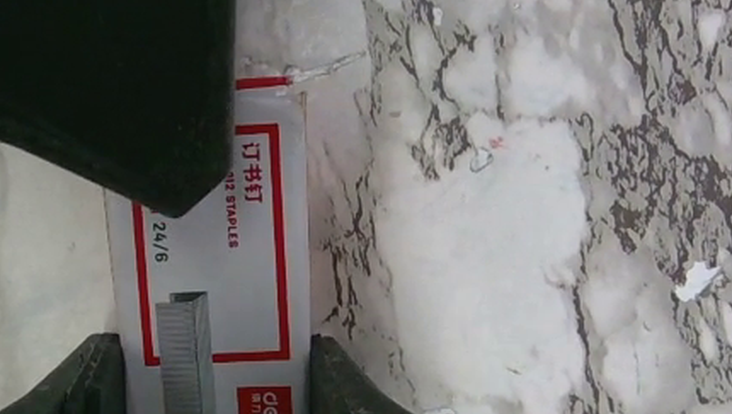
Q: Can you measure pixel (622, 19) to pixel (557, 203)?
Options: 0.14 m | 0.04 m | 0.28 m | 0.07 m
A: 0.04 m
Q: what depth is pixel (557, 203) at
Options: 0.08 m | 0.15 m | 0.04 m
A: 0.15 m
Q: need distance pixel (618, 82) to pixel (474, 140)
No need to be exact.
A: 0.03 m.
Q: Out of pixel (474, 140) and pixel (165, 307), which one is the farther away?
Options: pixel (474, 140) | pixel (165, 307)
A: pixel (474, 140)
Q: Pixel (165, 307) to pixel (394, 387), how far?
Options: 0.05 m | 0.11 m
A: 0.05 m
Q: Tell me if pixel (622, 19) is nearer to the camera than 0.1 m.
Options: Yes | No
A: No
